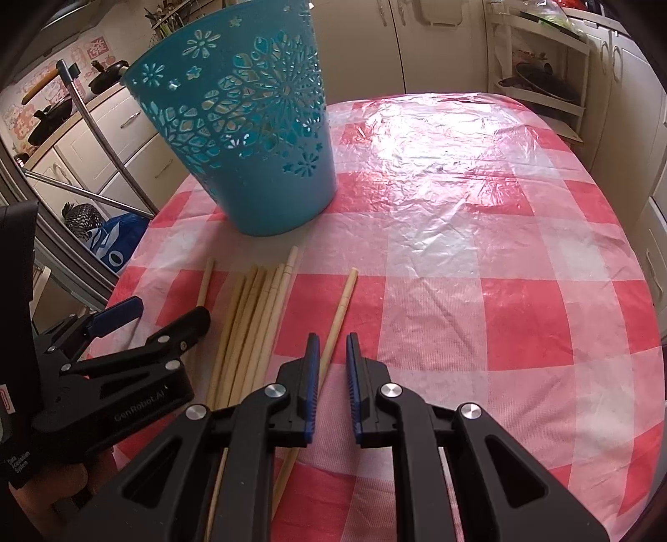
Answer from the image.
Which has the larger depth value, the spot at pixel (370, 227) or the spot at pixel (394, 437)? the spot at pixel (370, 227)
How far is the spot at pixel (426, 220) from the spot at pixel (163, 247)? 24.9 cm
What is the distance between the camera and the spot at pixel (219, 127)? 11.0 cm
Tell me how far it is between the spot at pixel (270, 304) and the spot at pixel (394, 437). 11.2 cm
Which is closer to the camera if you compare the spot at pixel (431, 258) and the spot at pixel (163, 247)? the spot at pixel (431, 258)
